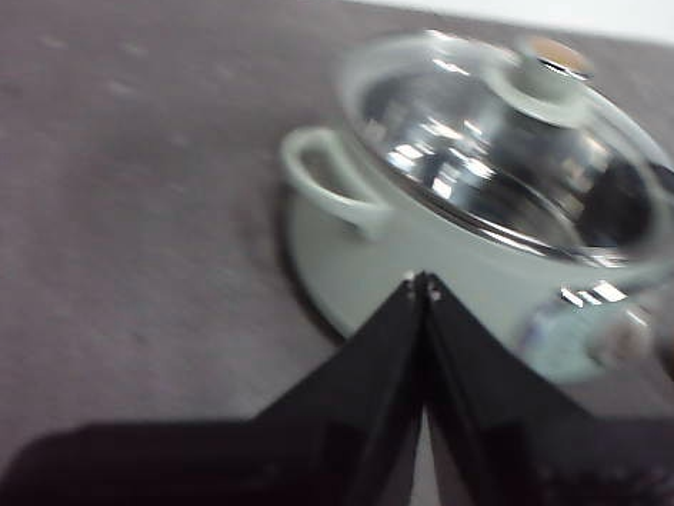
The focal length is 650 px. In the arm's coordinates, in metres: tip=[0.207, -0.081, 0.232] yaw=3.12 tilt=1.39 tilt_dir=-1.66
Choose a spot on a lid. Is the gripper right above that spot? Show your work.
Lid: at (450, 146)
Spot straight below the gripper: below the image
Gap right in the image ≈ 0.072 m
Gap up in the image ≈ 0.340 m
Image right, in the arm's axes = (cos(yaw), sin(yaw)) = (cos(3.12), sin(3.12)) = (-1.000, 0.022)
Image up, in the arm's axes = (-sin(yaw), cos(yaw)) = (-0.022, -1.000)
Move = gap right × image right + gap up × image up = 0.072 × (-1.000, 0.022) + 0.340 × (-0.022, -1.000) = (-0.079, -0.338) m
Goal = tip + move = (0.207, -0.081) + (-0.079, -0.338) = (0.128, -0.419) m
Distance to move = √((-0.079)² + (-0.338)²) = 0.347 m
Lined up (within 0.02 m)? 0.347 ≥ 0.02, so no
